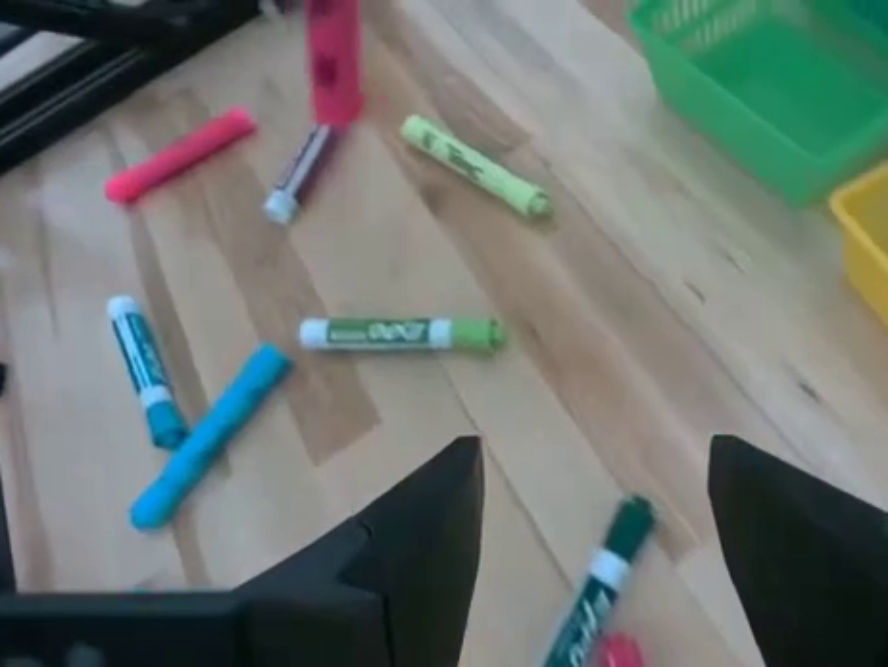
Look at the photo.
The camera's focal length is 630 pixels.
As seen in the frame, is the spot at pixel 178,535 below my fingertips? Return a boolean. True
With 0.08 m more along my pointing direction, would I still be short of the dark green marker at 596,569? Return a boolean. true
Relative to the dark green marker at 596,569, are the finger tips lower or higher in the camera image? Higher
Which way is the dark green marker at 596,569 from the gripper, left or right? Right!
